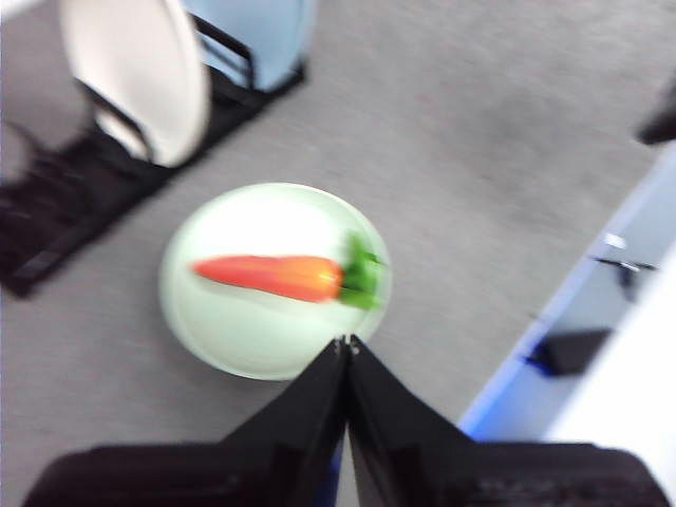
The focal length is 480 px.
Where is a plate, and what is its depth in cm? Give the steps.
Location: (251, 333)
Edges: (172, 329), (373, 227)
Size in pixels = √((373 - 172)² + (329 - 227)²) = 225 px
True size ≈ 20.2 cm
Depth = focal length × true size / size in pixels = 480 × 20.2 / 225 = 43.1 cm
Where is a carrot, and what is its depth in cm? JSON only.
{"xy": [311, 279], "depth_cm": 42.6}
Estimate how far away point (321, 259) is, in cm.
44.7
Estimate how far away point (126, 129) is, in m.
0.523
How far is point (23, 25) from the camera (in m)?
0.665
